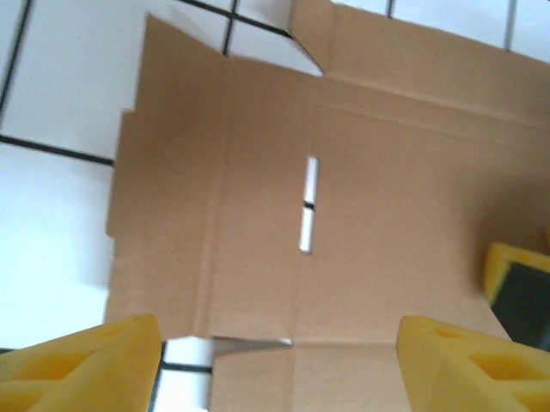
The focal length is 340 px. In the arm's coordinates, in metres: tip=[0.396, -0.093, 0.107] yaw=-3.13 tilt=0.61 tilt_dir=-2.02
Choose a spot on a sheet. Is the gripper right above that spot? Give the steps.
Sheet: at (387, 172)
Going straight down, the gripper lands at: (224, 282)
Error right in the picture ≈ 0.104 m
Error up in the picture ≈ 0.066 m
Picture right, in the arm's axes = (cos(yaw), sin(yaw)) = (cos(-3.13), sin(-3.13)) = (-1.000, -0.012)
Picture up, in the arm's axes = (-sin(yaw), cos(yaw)) = (0.012, -1.000)
Move = error right × picture right + error up × picture up = 0.104 × (-1.000, -0.012) + 0.066 × (0.012, -1.000) = (-0.103, -0.067) m
Goal = tip + move = (0.396, -0.093) + (-0.103, -0.067) = (0.293, -0.160) m
Distance to move = √((-0.103)² + (-0.067)²) = 0.123 m
Lined up (within 0.02 m)? 0.123 ≥ 0.02, so no
